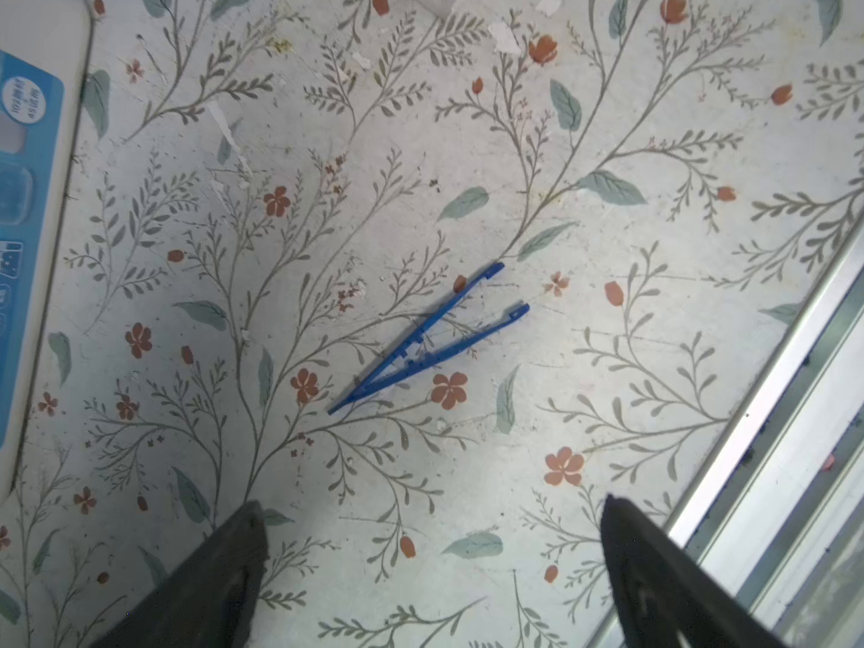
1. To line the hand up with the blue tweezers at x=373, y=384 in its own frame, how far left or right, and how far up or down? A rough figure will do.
3 cm to the left, then 3 cm down
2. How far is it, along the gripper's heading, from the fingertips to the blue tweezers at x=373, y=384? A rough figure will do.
9 cm
